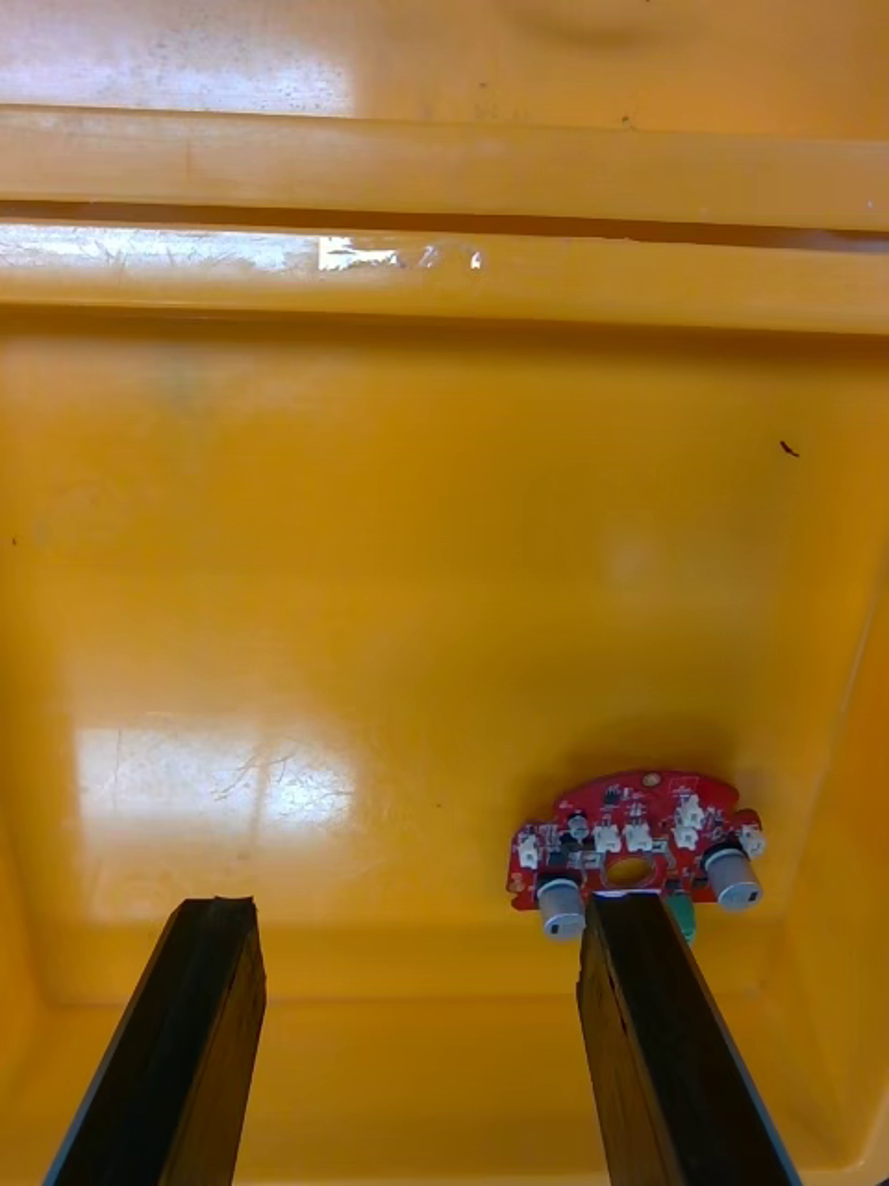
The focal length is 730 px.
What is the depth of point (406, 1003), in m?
0.298
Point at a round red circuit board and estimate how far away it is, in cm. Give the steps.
Location: (639, 844)
Edges: (508, 871), (762, 827)
Apparent size = √((762 − 508)² + (871 − 827)²) = 258 px
Actual size ≈ 9.3 cm
Depth = focal length × actual size / apparent size = 730 × 9.3 / 258 = 26.3 cm
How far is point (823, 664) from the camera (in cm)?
24.9
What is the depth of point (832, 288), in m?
0.143
